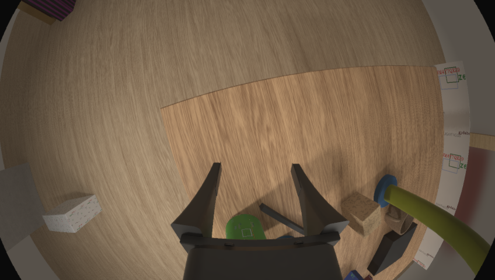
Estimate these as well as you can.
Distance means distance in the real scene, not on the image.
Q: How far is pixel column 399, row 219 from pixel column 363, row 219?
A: 204 mm
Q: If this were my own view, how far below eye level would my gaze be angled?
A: 80 deg
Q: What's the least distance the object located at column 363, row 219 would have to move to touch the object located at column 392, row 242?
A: 240 mm
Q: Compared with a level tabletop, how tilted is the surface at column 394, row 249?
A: 0 deg
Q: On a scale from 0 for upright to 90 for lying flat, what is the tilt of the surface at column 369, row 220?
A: 89 deg
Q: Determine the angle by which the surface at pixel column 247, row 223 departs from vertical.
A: 0 deg
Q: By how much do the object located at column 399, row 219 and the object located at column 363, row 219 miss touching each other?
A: 101 mm
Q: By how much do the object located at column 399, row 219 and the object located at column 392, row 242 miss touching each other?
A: 51 mm
